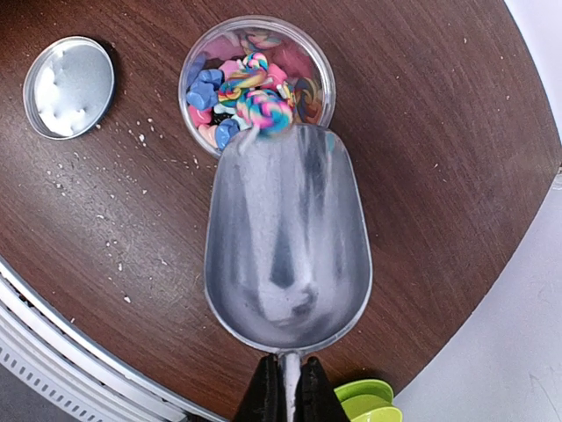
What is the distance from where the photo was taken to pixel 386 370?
0.35 m

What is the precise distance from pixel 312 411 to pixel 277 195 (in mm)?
70

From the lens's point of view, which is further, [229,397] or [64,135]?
[229,397]

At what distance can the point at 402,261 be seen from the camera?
1.036 ft

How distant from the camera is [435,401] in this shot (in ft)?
1.20

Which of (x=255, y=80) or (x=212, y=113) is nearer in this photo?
(x=255, y=80)

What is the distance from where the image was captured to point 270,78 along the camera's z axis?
19.4cm

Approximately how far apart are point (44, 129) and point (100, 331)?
19.4 cm

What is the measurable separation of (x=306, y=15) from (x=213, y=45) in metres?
0.13

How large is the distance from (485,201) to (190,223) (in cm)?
36.5

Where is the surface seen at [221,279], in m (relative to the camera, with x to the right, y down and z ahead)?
(-0.021, 0.023, 0.094)

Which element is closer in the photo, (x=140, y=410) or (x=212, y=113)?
(x=212, y=113)

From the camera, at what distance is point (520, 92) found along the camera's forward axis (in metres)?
0.33

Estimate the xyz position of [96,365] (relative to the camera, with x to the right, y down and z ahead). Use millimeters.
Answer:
(-198, 163, 239)

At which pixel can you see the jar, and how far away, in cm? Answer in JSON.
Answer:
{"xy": [327, 79], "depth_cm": 15.8}

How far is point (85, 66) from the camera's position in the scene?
18.9 cm

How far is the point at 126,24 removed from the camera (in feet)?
0.63

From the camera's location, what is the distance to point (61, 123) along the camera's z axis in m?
0.19
